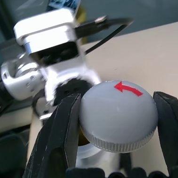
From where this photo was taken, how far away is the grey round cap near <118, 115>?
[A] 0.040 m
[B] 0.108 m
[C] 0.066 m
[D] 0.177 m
[B]
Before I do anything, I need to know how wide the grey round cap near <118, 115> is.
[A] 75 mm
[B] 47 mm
[B]
